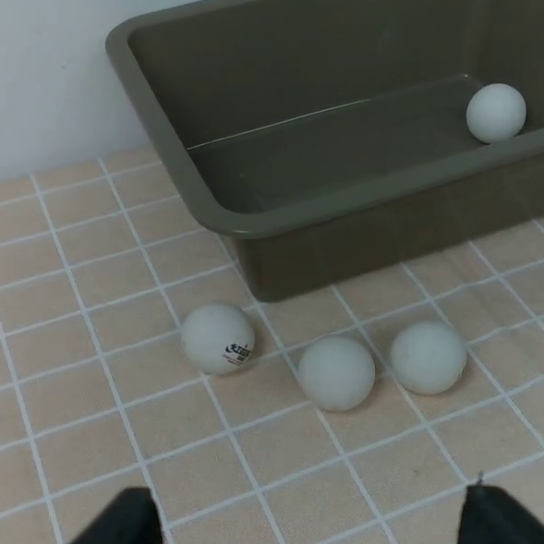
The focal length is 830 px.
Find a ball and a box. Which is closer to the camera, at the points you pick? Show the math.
Ball: at (428, 353), depth ≈ 42.7 cm
Box: at (300, 92), depth ≈ 61.0 cm
Depths: 42.7 < 61.0
Answer: ball
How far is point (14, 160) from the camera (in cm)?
58.5
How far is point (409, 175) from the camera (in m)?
0.434
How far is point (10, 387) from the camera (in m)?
0.463
